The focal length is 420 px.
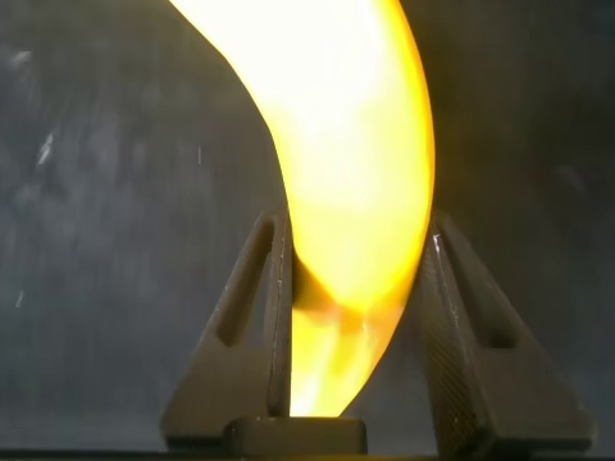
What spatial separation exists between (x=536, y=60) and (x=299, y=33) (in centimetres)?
7.9

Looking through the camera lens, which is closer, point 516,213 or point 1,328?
point 516,213

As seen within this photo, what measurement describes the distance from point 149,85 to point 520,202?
0.142 metres

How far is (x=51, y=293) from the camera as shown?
21.0 cm

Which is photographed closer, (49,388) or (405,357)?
(405,357)

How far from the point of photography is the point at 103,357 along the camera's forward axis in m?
0.233

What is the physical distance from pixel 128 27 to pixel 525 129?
13.8cm

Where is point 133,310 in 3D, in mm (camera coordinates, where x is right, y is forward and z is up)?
(-87, 210, -40)

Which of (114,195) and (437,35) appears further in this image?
(114,195)

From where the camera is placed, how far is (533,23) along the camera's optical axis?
4.88 inches

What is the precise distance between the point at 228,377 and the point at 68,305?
17.4 centimetres

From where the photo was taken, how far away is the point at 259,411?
2.72 inches

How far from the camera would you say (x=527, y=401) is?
70 mm

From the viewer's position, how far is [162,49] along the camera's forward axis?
0.462 ft

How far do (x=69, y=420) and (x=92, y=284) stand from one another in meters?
0.129

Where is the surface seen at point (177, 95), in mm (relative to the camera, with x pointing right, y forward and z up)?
(-46, 149, 48)

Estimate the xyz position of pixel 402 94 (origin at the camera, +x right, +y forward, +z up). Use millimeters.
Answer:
(23, 100, 33)

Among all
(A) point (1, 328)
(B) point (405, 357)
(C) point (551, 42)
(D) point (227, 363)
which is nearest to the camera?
(D) point (227, 363)

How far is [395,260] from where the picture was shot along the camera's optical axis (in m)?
0.117

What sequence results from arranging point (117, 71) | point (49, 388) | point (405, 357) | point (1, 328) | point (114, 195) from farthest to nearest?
point (49, 388) → point (1, 328) → point (405, 357) → point (114, 195) → point (117, 71)

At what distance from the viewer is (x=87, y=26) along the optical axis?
14.0cm

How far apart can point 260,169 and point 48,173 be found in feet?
0.293

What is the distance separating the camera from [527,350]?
7.9 centimetres
